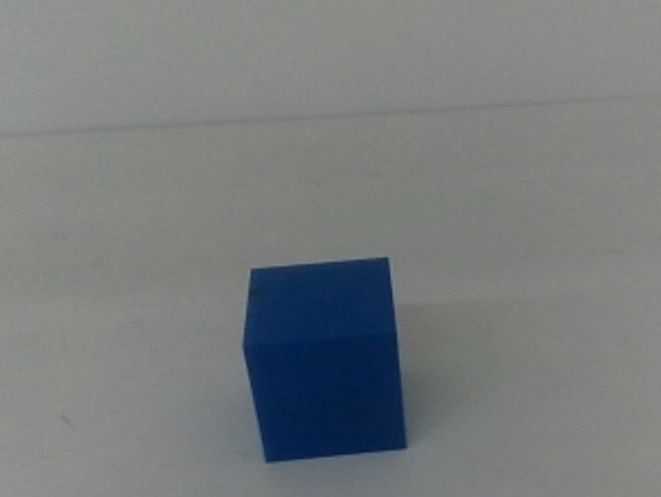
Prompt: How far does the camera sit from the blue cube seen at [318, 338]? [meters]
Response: 0.326 meters

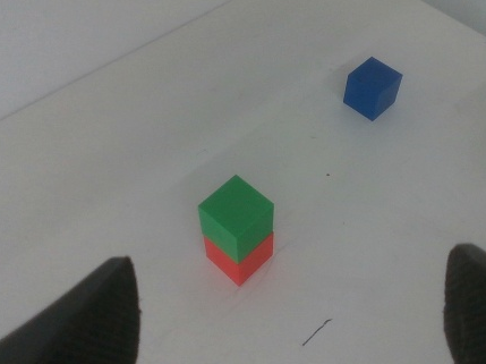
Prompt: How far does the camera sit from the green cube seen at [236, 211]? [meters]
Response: 0.462 meters

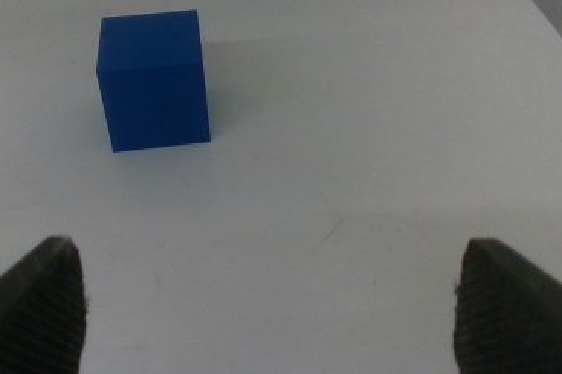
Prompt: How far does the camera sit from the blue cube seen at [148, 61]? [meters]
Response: 0.327 meters

